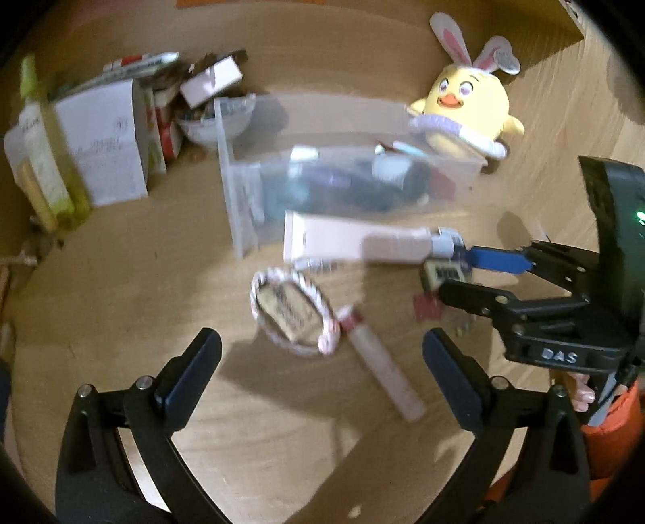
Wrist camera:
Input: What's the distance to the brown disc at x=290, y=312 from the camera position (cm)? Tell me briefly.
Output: Roughly 14.8 cm.
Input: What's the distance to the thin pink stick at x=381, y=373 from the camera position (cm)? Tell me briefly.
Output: Roughly 13.0 cm.
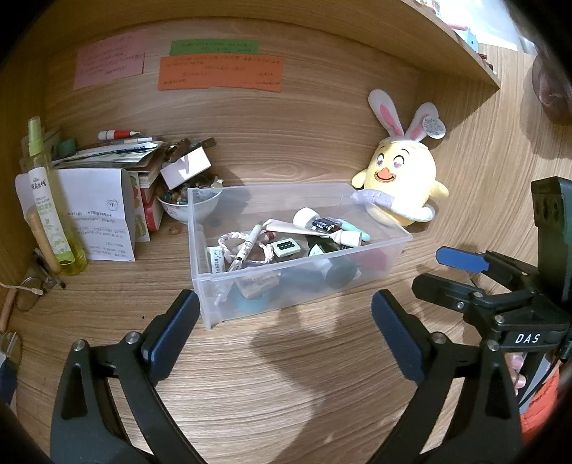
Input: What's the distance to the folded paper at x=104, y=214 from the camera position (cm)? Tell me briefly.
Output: Roughly 20.0 cm.
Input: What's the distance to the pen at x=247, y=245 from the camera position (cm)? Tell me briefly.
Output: Roughly 25.8 cm.
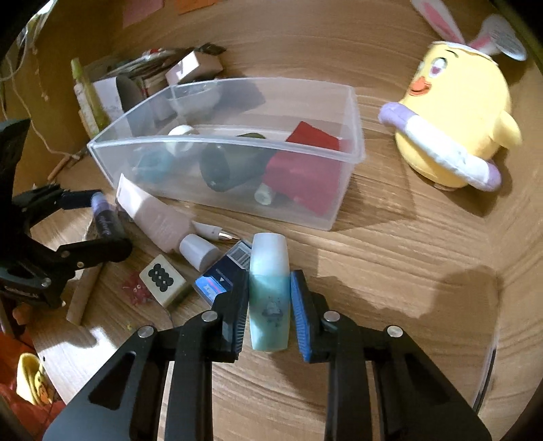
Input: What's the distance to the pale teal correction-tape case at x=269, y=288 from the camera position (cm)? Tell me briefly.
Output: Roughly 11.1 cm.
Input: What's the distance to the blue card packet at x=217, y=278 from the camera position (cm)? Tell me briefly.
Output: Roughly 13.2 cm.
